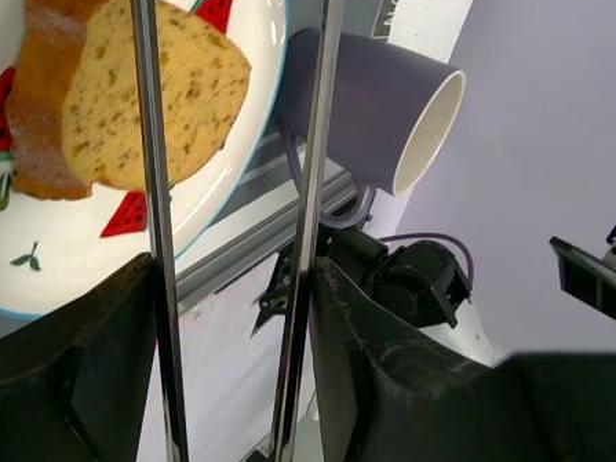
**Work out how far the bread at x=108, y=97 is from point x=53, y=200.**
63 mm

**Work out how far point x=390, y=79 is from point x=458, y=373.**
258 mm

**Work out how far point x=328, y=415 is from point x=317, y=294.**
28 mm

